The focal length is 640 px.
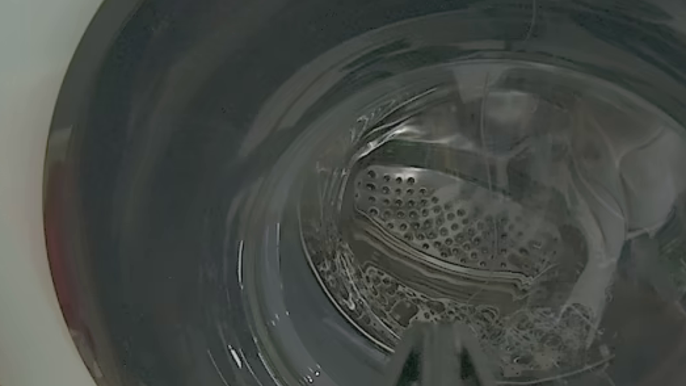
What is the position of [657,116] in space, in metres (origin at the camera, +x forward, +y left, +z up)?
(0.306, -0.152, 0.038)

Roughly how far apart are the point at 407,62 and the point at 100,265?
0.678 feet

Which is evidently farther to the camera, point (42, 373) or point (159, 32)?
point (42, 373)

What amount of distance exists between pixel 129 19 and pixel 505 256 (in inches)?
9.53

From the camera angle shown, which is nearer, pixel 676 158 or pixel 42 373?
pixel 676 158

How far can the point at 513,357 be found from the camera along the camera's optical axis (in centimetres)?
42.0

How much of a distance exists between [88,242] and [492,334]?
0.255 metres

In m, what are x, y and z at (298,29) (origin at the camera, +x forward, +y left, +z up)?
(0.330, 0.020, 0.076)

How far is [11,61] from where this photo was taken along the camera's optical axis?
37.5cm

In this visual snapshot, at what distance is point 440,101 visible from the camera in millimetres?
352

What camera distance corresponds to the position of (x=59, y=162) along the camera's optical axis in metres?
0.364

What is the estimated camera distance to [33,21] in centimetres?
36.5

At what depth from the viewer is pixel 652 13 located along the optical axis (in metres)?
0.279

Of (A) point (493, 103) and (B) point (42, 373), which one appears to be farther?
(B) point (42, 373)

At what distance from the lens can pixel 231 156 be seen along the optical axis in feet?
1.227

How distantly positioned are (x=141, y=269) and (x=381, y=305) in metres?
0.154

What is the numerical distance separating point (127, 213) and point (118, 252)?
2.5cm

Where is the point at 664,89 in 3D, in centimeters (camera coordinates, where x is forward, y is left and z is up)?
(29.6, -15.0, 4.9)

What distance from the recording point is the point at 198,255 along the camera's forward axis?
1.289 ft

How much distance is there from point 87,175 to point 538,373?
303mm

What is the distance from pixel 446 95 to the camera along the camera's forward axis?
34.9cm
